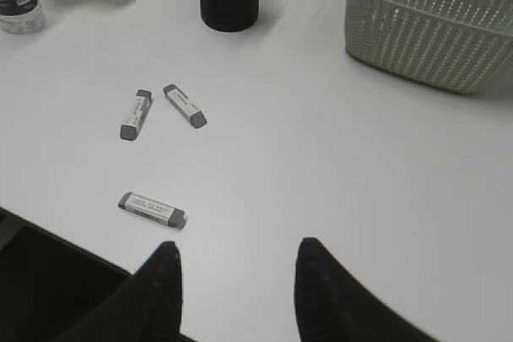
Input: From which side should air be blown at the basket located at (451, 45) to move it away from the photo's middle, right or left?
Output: left
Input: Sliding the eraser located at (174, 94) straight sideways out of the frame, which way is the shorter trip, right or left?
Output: left
